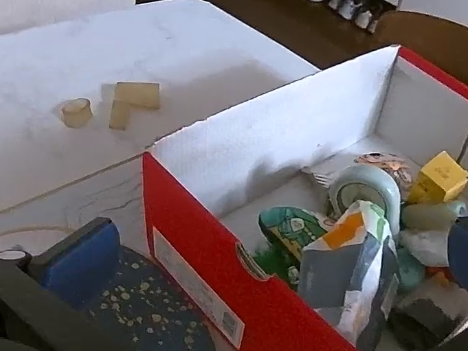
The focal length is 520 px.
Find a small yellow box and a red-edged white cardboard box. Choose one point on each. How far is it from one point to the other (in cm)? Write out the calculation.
Small yellow box: pixel (440, 182), depth ≈ 39.4 cm
Red-edged white cardboard box: pixel (212, 176), depth ≈ 38.9 cm
Gap in the image plane ≈ 17.9 cm
Depth gap = 39.4 − 38.9 = 0.5 cm
Distance = √(gap in the image plane² + depth gap²) = √(17.9² + 0.5²) = 17.9 cm
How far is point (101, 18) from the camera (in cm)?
67.4
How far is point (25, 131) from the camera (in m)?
0.471
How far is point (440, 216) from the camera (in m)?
0.383
